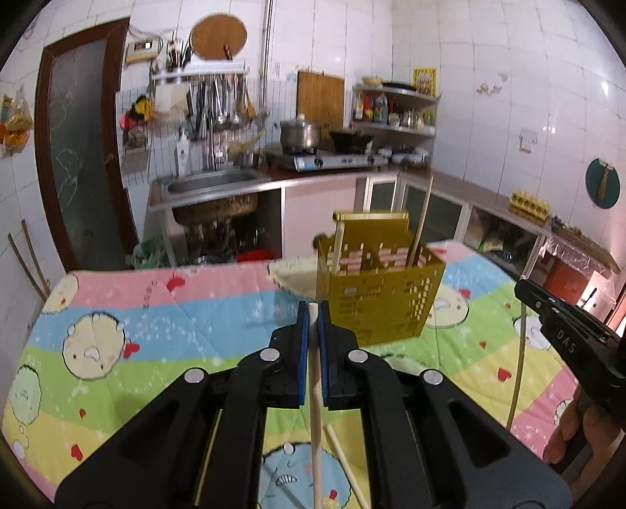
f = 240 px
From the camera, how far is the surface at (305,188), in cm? 123.3 cm
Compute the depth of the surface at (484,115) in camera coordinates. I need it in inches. 50.7 in
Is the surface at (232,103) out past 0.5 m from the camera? yep
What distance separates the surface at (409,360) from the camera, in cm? 28.5 cm
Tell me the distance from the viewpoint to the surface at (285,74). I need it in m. 1.338 m
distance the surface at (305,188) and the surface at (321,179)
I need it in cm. 10.2 cm
